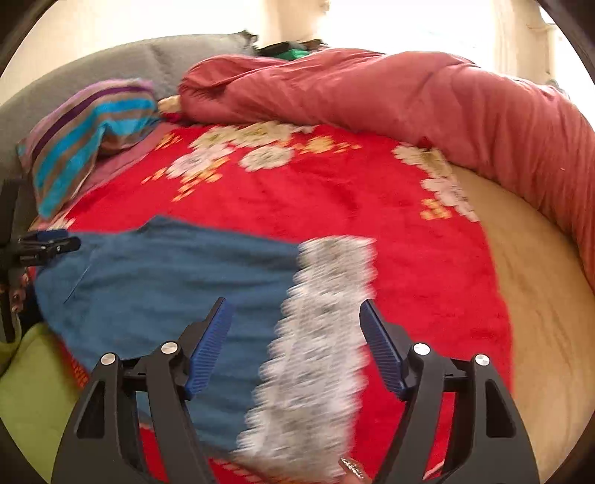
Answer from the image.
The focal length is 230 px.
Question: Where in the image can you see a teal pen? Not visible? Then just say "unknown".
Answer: unknown

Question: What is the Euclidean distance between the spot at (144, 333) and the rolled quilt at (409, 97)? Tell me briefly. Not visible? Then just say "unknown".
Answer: It's about 65.8 cm.

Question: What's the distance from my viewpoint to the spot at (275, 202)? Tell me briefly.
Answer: Estimated at 32.6 cm.

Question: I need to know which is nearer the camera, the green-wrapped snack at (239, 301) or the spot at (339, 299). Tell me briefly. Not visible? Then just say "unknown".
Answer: unknown

